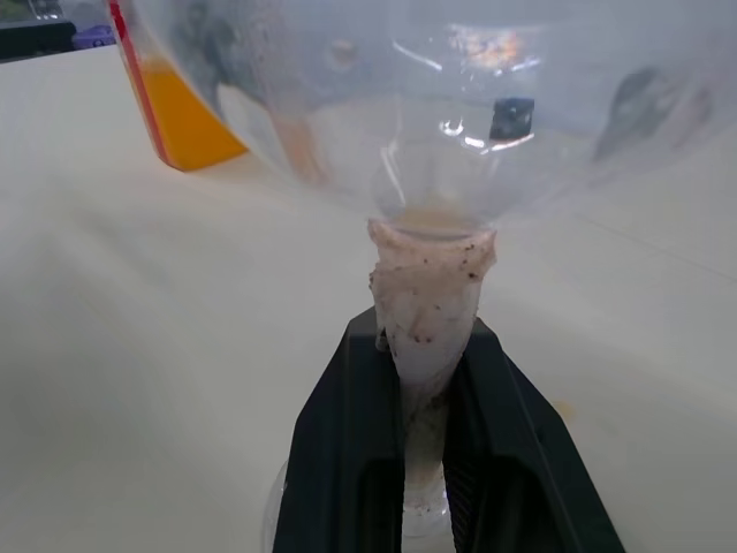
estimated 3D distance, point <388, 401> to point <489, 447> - 1.4 centimetres
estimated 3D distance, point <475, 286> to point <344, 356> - 2.3 centimetres
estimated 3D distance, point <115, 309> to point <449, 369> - 16.8 centimetres
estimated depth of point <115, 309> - 18.9 centimetres
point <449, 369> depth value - 6.8 centimetres
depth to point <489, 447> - 5.8 centimetres
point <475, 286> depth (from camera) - 6.3 centimetres
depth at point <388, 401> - 6.2 centimetres
